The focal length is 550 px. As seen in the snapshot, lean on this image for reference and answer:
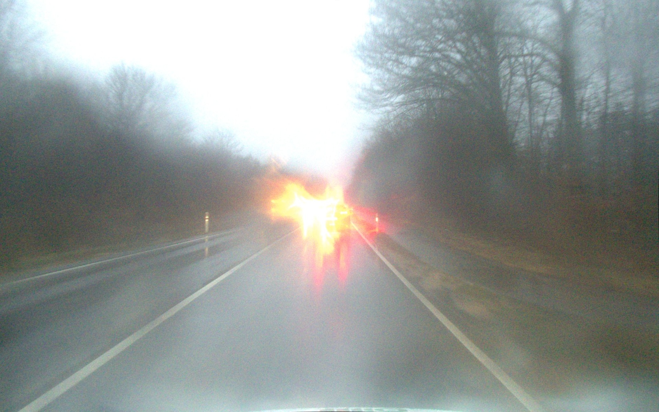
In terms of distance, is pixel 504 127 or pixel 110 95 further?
pixel 110 95

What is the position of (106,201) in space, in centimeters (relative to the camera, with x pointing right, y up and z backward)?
(-1351, 8, -3285)

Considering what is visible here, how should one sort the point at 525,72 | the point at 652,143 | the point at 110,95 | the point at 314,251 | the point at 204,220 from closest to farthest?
the point at 652,143
the point at 525,72
the point at 314,251
the point at 204,220
the point at 110,95

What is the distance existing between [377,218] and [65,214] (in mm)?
15043

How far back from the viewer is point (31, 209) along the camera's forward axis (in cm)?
2225

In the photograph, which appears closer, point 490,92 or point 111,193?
point 490,92

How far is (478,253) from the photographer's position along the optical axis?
1769 cm

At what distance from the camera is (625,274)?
11.1 meters

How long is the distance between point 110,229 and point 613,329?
26.3 meters

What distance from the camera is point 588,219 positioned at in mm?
16792

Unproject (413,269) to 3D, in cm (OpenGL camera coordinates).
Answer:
(199, -162, -1407)

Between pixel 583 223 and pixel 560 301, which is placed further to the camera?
pixel 583 223

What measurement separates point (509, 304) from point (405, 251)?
965cm

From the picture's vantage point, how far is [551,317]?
24.7 feet

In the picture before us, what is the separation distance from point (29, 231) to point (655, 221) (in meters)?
20.6

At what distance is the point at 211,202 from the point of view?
2999 cm

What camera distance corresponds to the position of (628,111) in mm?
16605

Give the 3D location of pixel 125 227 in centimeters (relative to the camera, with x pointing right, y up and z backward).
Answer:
(-1113, -126, -2941)

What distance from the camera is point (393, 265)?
1420 cm

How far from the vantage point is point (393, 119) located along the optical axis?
32438 mm

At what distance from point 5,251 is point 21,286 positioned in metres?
9.65

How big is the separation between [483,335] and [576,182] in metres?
13.3

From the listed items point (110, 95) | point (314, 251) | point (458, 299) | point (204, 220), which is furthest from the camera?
point (110, 95)
